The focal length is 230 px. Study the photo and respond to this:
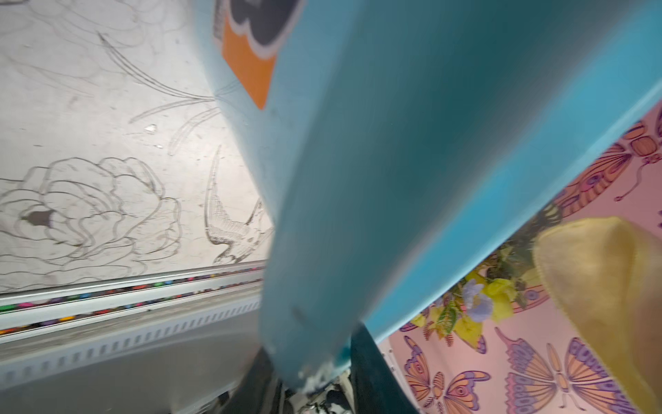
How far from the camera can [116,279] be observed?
22.5 cm

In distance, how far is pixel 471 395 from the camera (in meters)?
0.493

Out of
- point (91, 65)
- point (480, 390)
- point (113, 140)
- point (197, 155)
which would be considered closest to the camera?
point (91, 65)

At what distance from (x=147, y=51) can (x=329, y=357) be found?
183 mm

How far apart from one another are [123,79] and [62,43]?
2.7cm

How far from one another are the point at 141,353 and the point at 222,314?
0.107m

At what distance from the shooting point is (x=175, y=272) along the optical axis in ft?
0.863

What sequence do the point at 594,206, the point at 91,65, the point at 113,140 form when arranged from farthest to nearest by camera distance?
the point at 594,206 → the point at 113,140 → the point at 91,65

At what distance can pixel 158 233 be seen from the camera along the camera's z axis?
0.221 meters

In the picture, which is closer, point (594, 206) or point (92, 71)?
point (92, 71)

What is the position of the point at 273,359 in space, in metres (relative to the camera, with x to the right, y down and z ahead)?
(-0.014, 0.044, 0.070)

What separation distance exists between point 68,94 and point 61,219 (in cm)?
9.0

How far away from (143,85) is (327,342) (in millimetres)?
178

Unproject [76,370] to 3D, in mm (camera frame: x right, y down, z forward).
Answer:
(-281, 181, 266)

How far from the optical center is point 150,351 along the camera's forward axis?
1.062 ft

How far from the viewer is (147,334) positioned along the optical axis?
0.300 metres

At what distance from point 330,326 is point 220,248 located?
0.245m

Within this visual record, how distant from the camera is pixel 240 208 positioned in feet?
0.855

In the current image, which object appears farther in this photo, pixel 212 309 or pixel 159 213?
pixel 212 309

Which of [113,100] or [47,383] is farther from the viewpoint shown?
[47,383]

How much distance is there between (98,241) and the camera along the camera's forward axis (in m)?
0.193

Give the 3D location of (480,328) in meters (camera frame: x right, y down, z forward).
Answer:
(0.313, 0.230, 0.453)

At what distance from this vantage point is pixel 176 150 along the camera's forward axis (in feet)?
0.606
